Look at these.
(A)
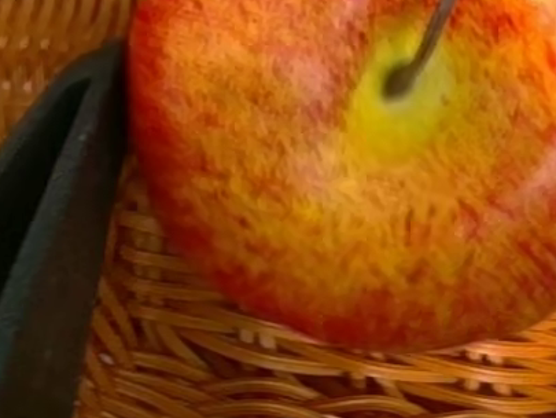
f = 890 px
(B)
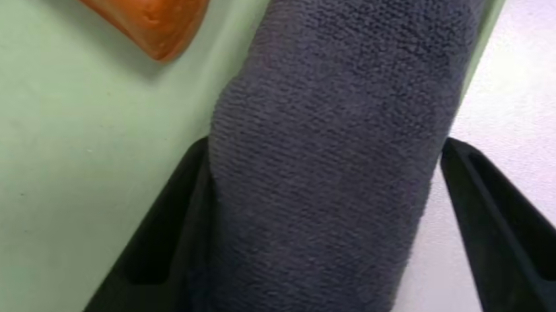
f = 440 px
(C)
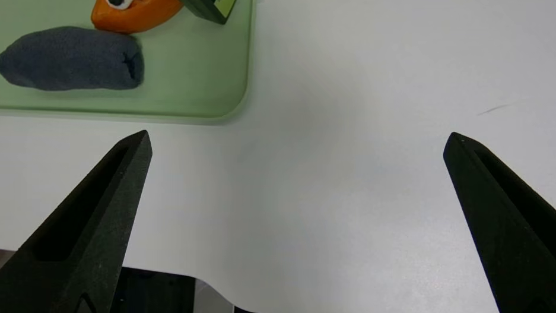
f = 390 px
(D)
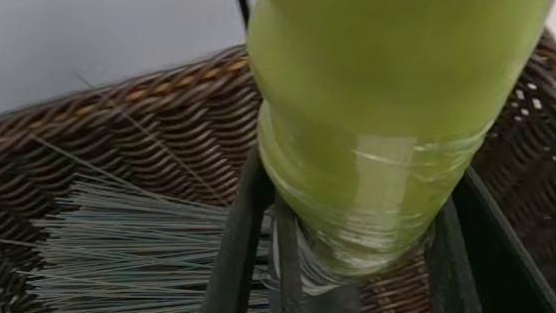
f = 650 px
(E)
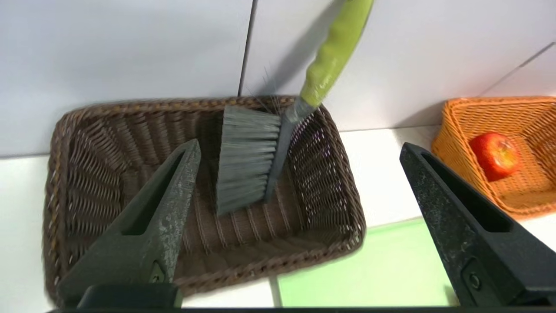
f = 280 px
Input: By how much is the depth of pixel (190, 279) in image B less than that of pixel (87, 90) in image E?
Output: 18.7 cm
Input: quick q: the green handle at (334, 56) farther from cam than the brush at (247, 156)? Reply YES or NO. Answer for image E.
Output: NO
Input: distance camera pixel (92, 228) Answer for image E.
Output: 28.1 cm
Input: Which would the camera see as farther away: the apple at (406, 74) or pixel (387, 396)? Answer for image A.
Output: pixel (387, 396)
